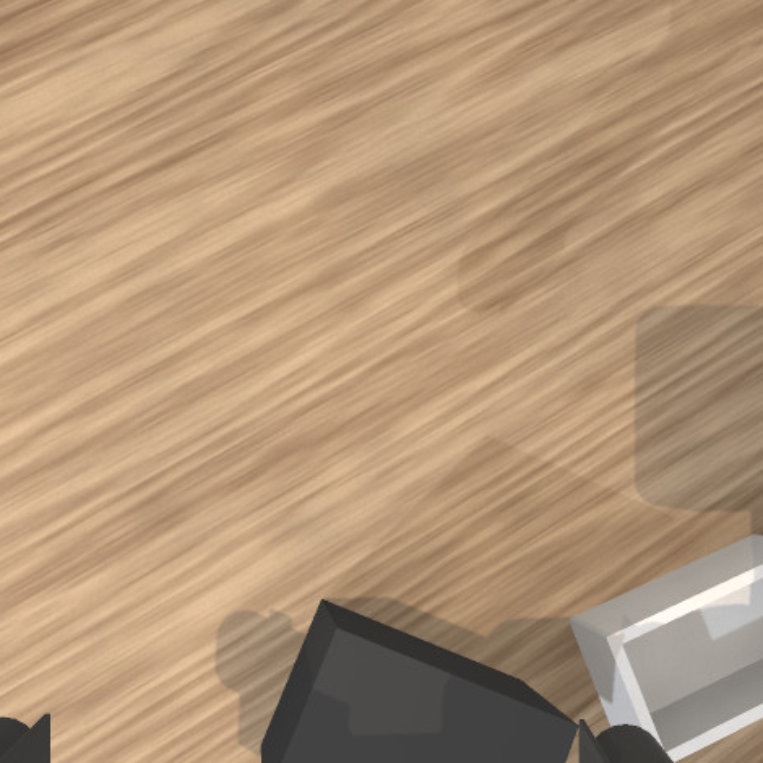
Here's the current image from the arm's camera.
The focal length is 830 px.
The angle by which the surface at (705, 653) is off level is 0°.
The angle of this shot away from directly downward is 11°.
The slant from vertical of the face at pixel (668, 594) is 0°.
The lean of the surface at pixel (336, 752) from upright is 90°.
